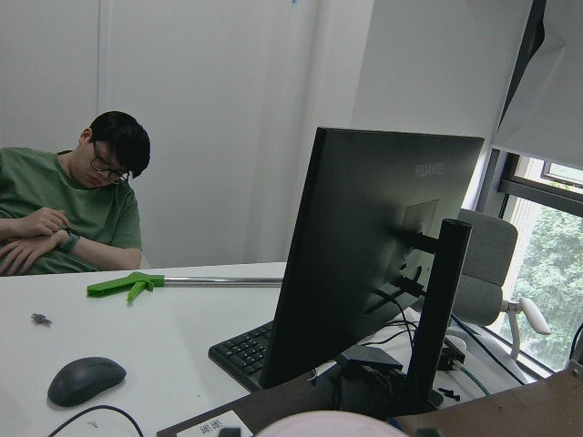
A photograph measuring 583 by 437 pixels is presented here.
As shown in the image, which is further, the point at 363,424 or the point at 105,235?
the point at 105,235

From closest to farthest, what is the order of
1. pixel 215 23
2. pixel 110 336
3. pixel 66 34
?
pixel 110 336 < pixel 66 34 < pixel 215 23

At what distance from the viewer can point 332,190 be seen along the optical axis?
0.441 metres

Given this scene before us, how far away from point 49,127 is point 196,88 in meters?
0.704

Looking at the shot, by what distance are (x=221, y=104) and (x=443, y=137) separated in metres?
1.787

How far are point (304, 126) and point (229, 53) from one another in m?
0.554

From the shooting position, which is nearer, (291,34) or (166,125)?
(291,34)

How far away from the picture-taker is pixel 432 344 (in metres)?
0.629

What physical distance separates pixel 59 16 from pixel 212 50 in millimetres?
680

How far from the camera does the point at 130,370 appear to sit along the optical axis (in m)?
0.691

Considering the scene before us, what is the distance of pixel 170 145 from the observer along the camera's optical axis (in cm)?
218.7

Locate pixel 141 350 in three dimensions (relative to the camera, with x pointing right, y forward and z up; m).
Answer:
(-0.267, 0.745, -0.235)

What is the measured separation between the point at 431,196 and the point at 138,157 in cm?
102.3

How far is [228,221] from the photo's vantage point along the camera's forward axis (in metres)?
2.478

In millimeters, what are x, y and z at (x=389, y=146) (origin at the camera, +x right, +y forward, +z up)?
(115, 501, 84)

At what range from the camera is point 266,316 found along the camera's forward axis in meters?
0.914

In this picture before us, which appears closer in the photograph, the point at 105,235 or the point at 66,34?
the point at 105,235

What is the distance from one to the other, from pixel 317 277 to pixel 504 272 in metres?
1.357

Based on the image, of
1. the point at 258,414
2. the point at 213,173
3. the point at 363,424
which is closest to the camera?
the point at 363,424

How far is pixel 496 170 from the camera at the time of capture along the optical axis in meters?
2.250

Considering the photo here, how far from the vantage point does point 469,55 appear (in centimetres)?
197.0

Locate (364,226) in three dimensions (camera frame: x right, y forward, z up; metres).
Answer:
(0.088, 0.516, -0.011)

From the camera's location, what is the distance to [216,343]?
79.9 centimetres
